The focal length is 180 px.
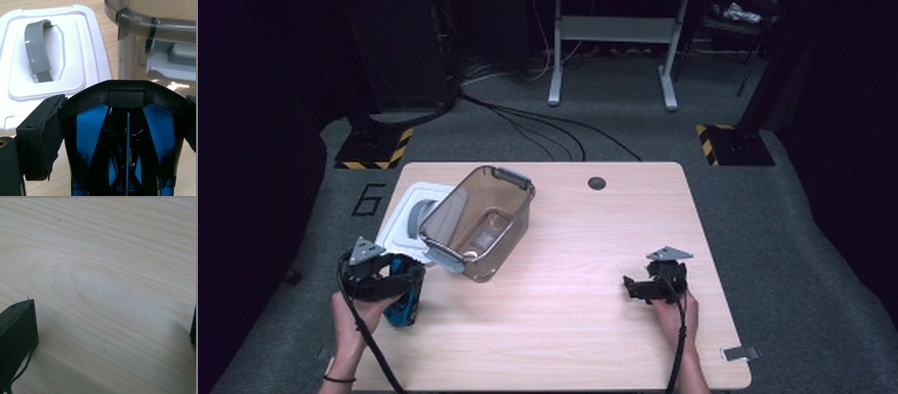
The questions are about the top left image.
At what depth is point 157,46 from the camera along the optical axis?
12.3 cm

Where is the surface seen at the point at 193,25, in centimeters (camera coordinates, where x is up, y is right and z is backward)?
(4.4, 5.8, -10.4)

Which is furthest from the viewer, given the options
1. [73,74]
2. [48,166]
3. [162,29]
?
[73,74]

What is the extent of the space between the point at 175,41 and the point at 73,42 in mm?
199

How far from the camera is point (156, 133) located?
8.1cm

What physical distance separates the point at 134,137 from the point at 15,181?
52mm

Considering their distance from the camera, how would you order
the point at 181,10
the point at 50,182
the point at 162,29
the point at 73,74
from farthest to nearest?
1. the point at 181,10
2. the point at 73,74
3. the point at 50,182
4. the point at 162,29

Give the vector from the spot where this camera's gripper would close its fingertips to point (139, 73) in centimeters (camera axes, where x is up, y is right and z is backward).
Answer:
(2.9, 1.9, -4.2)

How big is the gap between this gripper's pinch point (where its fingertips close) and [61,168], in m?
0.113

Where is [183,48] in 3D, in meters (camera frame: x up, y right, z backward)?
(0.034, 0.059, -0.118)

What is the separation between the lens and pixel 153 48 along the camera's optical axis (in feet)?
0.410

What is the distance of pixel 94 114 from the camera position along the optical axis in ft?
0.269

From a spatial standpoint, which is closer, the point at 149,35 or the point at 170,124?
the point at 170,124

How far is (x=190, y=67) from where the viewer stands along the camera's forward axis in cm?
12.3

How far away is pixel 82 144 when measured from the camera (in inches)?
3.37

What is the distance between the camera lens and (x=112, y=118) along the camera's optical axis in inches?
3.27

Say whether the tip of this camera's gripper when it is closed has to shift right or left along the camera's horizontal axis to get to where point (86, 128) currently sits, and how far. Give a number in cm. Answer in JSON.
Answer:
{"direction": "left", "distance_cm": 2.3}

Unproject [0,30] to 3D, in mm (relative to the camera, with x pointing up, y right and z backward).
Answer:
(111, -160, -301)

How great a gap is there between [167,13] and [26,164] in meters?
0.338

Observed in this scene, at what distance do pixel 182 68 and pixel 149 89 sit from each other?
0.061 m

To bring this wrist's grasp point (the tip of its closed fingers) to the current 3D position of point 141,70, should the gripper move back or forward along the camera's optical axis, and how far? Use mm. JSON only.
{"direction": "forward", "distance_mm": 37}

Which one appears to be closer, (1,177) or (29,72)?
(1,177)

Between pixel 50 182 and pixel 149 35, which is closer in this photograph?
pixel 149 35

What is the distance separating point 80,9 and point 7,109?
0.221 m

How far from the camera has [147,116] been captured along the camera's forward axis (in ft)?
0.264

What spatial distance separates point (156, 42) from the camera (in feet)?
0.393

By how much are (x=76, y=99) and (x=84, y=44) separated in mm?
218
